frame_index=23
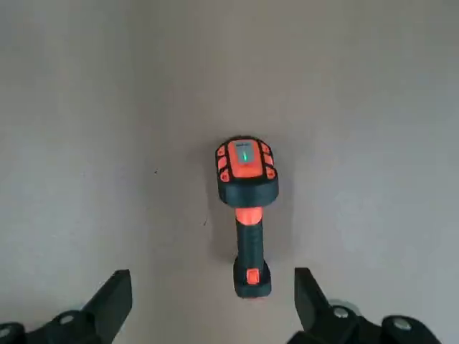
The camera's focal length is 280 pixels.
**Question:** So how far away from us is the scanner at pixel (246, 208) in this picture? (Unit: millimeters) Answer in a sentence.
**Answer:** The scanner at pixel (246, 208) appears at a camera distance of 310 mm.

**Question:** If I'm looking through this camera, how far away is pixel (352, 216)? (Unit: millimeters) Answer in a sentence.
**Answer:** The depth of pixel (352, 216) is 392 mm.

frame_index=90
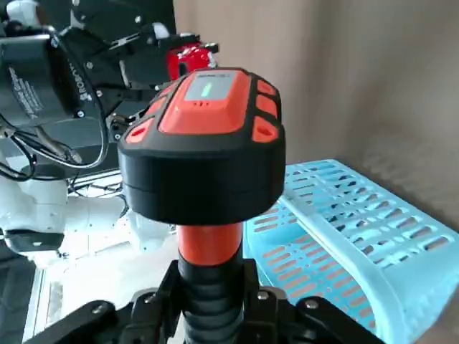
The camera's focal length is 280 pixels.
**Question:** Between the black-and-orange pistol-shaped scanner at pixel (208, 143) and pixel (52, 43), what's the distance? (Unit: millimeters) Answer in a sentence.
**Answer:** From the black-and-orange pistol-shaped scanner at pixel (208, 143) to pixel (52, 43) it is 243 mm.

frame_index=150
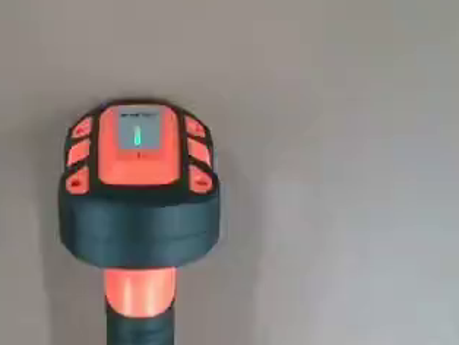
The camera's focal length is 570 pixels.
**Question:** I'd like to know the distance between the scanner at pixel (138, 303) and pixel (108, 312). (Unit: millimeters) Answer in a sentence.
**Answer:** A straight line from the scanner at pixel (138, 303) to pixel (108, 312) would be 17 mm long.

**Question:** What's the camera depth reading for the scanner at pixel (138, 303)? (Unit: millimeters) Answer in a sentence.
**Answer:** The z-distance from the camera to the scanner at pixel (138, 303) is 231 mm.

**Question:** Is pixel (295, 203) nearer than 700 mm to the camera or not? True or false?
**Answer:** True.

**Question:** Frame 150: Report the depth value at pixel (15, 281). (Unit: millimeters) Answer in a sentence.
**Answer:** In camera coordinates, pixel (15, 281) has a depth of 296 mm.

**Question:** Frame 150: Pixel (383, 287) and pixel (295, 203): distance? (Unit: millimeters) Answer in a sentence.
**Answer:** distance from pixel (383, 287) to pixel (295, 203) is roughly 70 mm

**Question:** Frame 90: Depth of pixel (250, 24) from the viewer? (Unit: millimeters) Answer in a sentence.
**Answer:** The distance between the lens and pixel (250, 24) is 677 mm.

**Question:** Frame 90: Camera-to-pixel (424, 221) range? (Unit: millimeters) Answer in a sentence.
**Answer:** Seen from the camera, pixel (424, 221) lies at a depth of 351 mm.

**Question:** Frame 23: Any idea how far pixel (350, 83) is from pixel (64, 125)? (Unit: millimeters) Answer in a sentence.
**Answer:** The estimated distance from pixel (64, 125) to pixel (350, 83) is 374 mm.

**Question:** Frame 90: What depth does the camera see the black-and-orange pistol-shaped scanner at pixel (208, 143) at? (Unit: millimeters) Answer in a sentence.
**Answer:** The depth of the black-and-orange pistol-shaped scanner at pixel (208, 143) is 99 mm.

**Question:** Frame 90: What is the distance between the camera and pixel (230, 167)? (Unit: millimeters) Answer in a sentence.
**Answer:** The estimated depth of pixel (230, 167) from the camera is 96 mm.

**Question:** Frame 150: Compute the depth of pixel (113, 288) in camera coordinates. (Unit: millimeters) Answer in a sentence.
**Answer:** Along the camera's viewing axis, pixel (113, 288) is 232 mm out.

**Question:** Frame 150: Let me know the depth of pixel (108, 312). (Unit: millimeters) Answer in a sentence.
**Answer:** Seen from the camera, pixel (108, 312) lies at a depth of 239 mm.

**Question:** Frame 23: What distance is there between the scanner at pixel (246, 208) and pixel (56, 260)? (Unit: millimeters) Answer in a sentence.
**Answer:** Measured in 3D, the distance from the scanner at pixel (246, 208) to pixel (56, 260) is 297 mm.

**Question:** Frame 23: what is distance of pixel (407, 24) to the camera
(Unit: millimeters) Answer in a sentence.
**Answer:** The distance from the camera to pixel (407, 24) is 338 mm.

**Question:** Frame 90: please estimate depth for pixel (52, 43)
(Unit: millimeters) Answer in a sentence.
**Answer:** From the lens, pixel (52, 43) is about 252 mm away.

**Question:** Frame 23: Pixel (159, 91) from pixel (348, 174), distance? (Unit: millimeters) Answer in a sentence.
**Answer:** As the crow flies, pixel (159, 91) to pixel (348, 174) is 274 mm.

